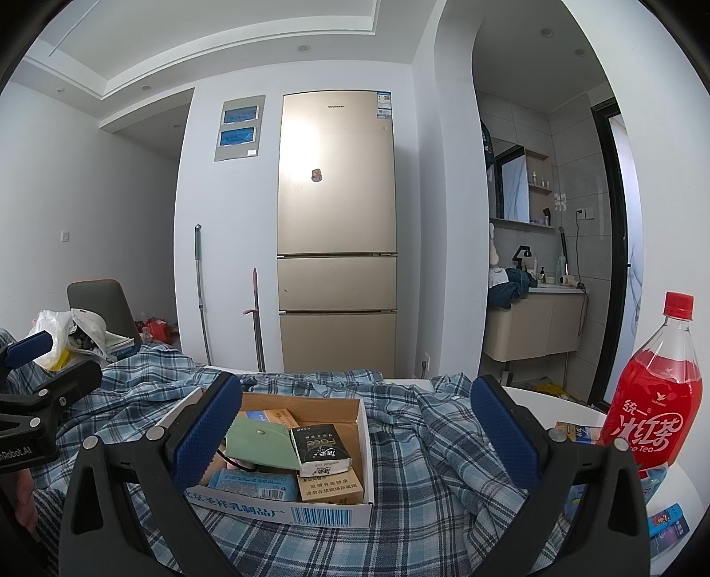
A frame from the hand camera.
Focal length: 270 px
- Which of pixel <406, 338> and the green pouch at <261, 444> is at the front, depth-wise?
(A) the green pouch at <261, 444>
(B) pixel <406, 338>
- A
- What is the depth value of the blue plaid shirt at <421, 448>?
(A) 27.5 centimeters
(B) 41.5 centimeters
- A
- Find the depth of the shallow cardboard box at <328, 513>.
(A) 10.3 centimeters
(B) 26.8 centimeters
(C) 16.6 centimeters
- C
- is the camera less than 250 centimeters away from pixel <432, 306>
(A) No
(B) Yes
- B
